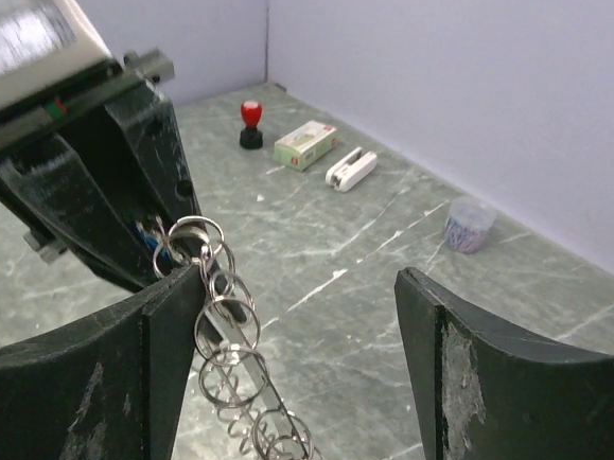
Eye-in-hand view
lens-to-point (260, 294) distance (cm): 49
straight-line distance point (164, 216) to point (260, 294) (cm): 32
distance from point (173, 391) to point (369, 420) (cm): 32
